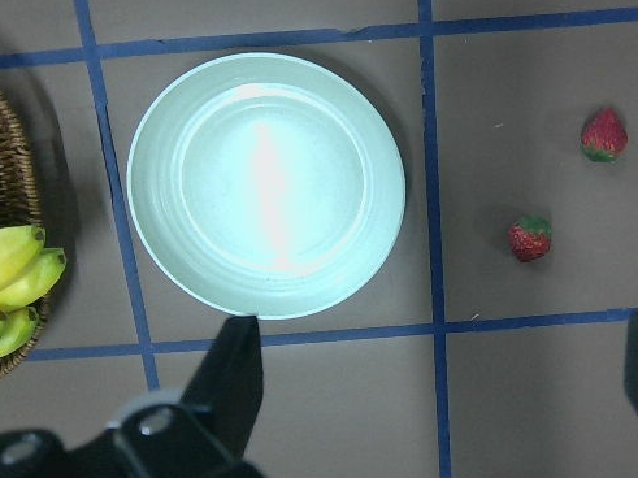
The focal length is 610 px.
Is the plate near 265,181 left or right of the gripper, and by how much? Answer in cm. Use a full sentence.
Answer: To line the gripper up with the plate near 265,181, it needs to move 11.7 centimetres left.
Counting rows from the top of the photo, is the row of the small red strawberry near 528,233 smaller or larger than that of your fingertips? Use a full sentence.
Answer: The row number is smaller for the small red strawberry near 528,233.
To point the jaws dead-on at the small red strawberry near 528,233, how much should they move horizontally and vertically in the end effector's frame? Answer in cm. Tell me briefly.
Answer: It's 7.8 centimetres right and 6.1 centimetres down.
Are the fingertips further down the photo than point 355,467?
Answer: No.
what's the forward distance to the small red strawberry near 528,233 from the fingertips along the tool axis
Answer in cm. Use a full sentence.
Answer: Ignoring sideways offset, the small red strawberry near 528,233 is ahead of the fingertips along the gripper's axis by 28.6 centimetres.
